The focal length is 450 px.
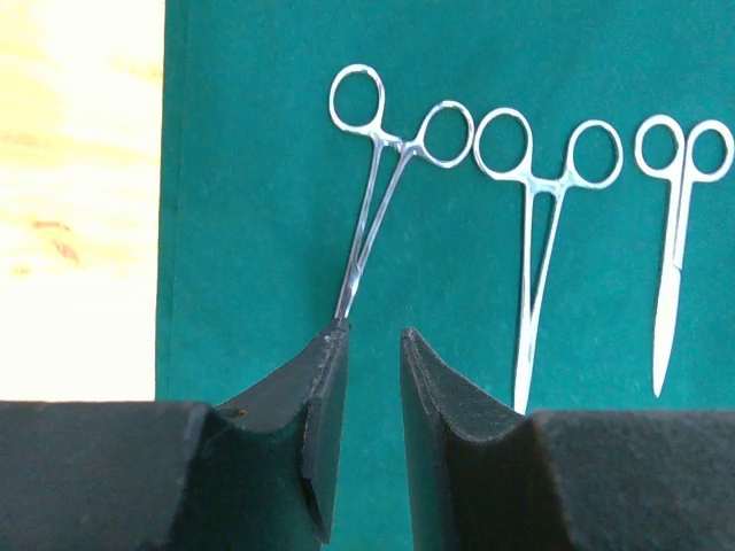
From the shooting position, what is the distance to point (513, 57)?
0.20m

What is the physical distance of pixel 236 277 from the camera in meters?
0.19

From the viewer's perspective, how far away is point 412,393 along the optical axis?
0.10 metres

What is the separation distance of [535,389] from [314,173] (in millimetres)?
145

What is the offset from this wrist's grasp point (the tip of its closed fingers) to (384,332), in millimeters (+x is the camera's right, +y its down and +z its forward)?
(5, 5, 54)

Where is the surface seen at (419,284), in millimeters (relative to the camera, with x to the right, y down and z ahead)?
(20, 2, 203)

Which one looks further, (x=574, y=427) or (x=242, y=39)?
(x=242, y=39)

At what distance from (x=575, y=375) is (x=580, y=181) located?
0.09 metres

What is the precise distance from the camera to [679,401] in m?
0.23

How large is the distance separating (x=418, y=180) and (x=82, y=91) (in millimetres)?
142

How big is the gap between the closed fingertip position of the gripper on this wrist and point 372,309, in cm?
5.2

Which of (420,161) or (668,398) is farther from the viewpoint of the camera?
(668,398)

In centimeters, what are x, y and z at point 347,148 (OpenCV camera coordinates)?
(-1.2, -5.6, 19.2)

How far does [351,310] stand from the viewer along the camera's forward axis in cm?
20.0

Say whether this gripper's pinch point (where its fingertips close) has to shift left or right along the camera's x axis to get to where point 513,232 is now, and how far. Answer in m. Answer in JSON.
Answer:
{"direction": "right", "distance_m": 0.065}

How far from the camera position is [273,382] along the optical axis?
0.09 meters

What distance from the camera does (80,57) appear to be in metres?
0.18

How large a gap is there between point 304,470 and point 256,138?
5.97 inches

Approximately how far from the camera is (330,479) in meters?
0.11

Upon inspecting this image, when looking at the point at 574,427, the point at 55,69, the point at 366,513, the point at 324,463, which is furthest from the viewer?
the point at 366,513

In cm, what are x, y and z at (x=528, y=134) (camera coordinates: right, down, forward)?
(6.9, -6.5, 20.1)

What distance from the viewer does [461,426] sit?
2.72 inches

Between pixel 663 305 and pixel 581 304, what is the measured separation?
4.5 cm

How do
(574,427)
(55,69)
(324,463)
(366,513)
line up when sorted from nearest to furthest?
(574,427) < (324,463) < (55,69) < (366,513)

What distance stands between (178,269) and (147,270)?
0.01 meters

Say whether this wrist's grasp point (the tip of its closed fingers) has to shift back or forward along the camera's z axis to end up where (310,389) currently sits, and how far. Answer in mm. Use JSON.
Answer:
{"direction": "back", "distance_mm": 60}

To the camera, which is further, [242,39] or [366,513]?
[366,513]
